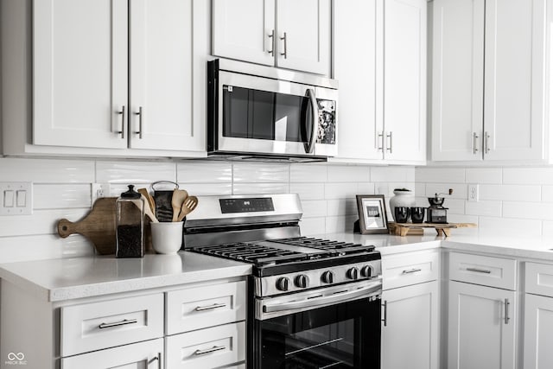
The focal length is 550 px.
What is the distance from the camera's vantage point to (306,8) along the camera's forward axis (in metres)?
2.73

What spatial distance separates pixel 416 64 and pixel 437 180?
2.71 ft

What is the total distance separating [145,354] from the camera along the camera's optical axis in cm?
185

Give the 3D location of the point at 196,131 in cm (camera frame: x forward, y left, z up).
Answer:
(234, 34, 23)

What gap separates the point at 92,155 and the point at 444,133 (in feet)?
6.98

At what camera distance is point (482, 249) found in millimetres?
2826

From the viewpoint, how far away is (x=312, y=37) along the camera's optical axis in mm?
2768

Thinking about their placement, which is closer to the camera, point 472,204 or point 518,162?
point 518,162

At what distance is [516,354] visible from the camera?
2721 mm

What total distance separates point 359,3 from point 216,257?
5.36 feet

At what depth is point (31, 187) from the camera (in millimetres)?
2232

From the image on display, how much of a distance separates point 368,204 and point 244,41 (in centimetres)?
134

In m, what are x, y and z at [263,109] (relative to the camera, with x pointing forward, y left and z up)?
(2.51, 0.06, 0.34)

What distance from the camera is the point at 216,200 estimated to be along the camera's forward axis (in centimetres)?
267

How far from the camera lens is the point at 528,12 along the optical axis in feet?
9.61

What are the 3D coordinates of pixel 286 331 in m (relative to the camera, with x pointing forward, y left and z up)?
(2.16, -0.04, -0.58)

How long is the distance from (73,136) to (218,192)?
3.02 feet

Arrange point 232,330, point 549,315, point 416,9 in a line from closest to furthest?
point 232,330 < point 549,315 < point 416,9

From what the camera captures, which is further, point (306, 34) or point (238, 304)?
point (306, 34)

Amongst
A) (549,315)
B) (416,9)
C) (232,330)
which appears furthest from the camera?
(416,9)

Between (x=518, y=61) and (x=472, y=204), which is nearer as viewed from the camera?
(x=518, y=61)

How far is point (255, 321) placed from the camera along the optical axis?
2.09 metres

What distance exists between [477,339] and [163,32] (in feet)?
7.18
